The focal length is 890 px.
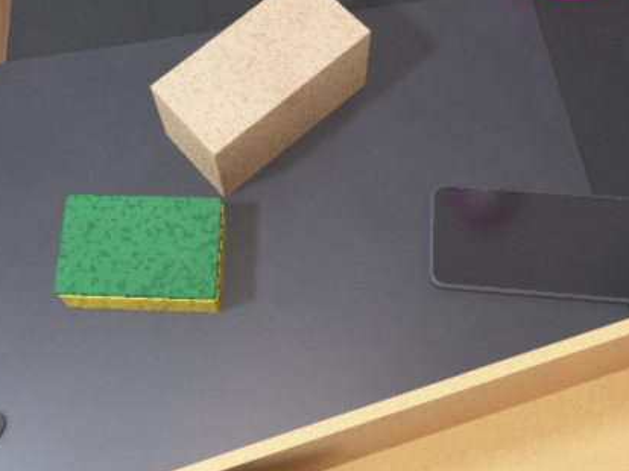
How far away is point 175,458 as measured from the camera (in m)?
0.540

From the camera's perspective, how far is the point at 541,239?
578 millimetres

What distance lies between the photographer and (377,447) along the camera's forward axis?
507 millimetres

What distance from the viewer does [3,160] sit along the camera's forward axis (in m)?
0.603

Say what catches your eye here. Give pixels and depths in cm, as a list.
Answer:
- box (263, 82): 54.3 cm
- phone (549, 245): 57.6 cm
- sponge (142, 252): 54.5 cm

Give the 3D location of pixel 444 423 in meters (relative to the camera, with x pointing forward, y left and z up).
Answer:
(0.501, -0.069, -0.100)

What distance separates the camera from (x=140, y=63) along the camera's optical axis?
628mm

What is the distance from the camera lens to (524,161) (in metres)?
0.604

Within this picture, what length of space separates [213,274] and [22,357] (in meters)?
0.136

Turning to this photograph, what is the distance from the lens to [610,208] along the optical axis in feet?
1.918

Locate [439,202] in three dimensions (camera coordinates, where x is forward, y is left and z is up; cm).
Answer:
(58.5, -8.0, 2.2)

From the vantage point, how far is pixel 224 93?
0.541 m
